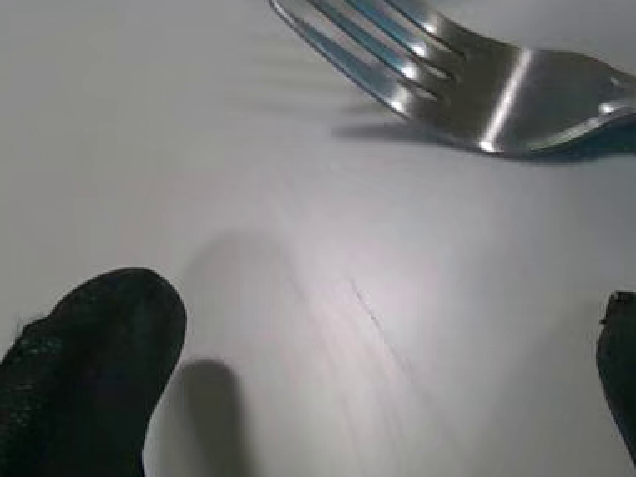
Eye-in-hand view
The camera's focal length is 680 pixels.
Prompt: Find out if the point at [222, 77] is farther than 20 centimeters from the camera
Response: no

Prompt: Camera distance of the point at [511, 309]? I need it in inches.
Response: From where the picture was taken, the point at [511, 309] is about 4.3 inches away.

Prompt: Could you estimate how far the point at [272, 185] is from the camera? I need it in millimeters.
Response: Seen from the camera, the point at [272, 185] lies at a depth of 134 millimeters.

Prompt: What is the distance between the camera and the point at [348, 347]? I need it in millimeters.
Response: In this image, the depth of the point at [348, 347] is roughly 115 millimeters.

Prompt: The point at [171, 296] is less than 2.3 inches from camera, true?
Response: no

